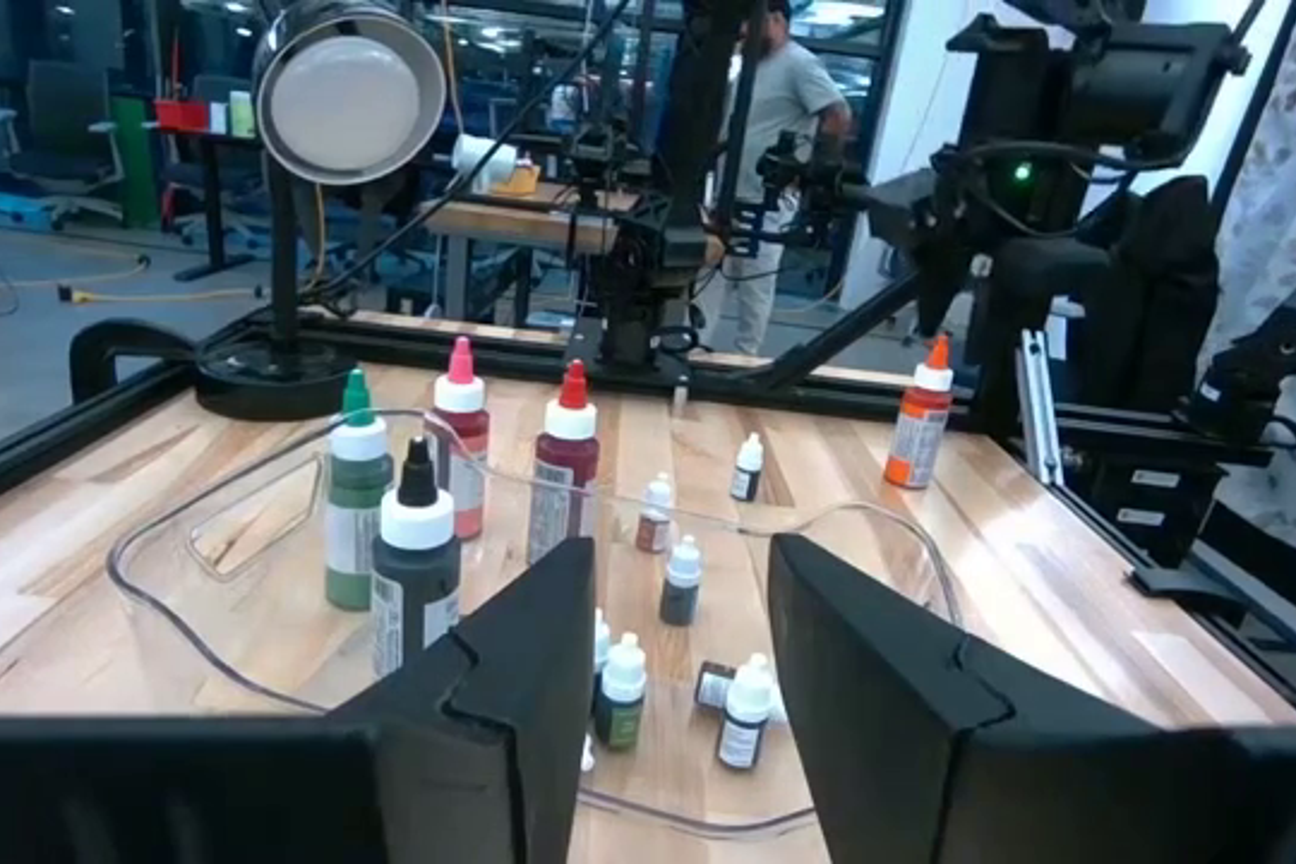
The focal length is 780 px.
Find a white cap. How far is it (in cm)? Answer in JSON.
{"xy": [625, 658], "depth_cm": 31.7}
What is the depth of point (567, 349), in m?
0.80
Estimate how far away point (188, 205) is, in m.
4.29
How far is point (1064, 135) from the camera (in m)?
0.48
